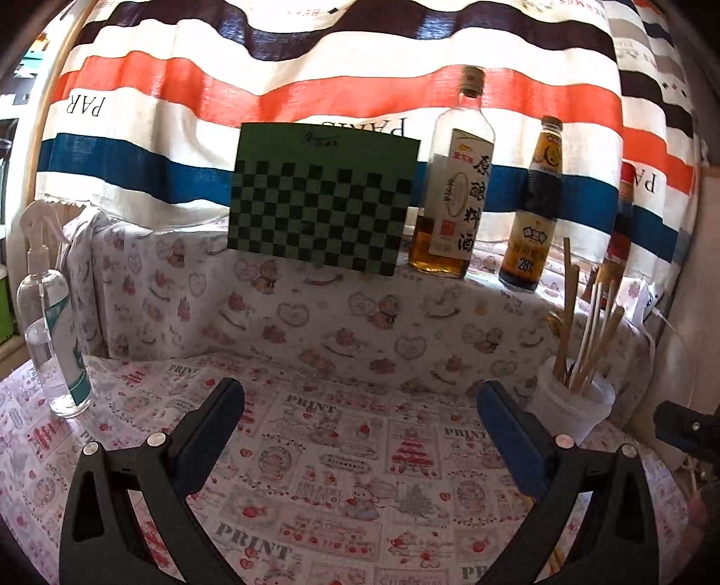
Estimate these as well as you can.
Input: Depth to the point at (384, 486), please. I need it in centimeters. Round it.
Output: Roughly 19 cm from the viewpoint.
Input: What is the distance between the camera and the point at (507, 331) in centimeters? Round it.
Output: I'd say 29 cm.
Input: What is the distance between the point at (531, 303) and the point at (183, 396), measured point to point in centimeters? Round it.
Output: Roughly 40 cm in a straight line.
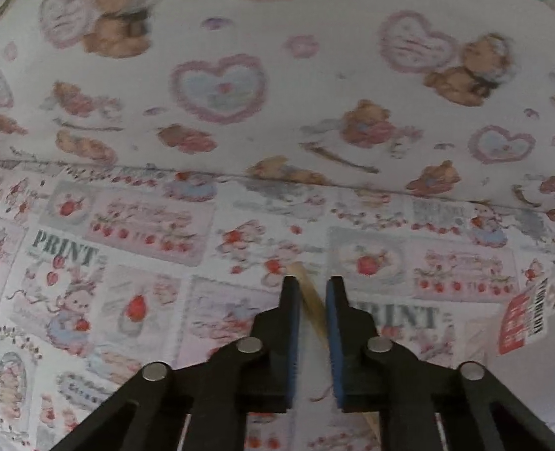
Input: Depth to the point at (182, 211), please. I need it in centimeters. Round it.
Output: Roughly 16 cm from the viewpoint.
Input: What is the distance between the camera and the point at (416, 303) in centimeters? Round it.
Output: I'd say 13 cm.
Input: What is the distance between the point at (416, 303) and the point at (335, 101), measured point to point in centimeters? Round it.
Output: Roughly 10 cm in a straight line.
